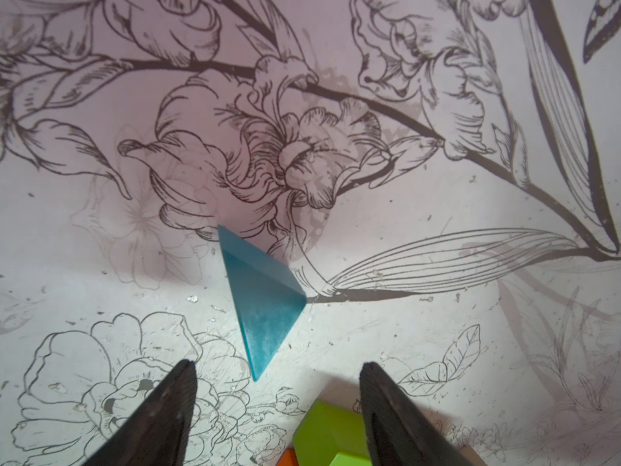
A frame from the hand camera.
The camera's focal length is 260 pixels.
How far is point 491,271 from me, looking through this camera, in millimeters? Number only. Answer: 179
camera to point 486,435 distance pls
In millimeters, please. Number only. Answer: 230
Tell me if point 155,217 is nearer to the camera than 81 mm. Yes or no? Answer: no
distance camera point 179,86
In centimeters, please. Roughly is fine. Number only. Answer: 9
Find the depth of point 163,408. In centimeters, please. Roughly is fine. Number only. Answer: 7
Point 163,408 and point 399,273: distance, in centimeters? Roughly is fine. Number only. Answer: 13
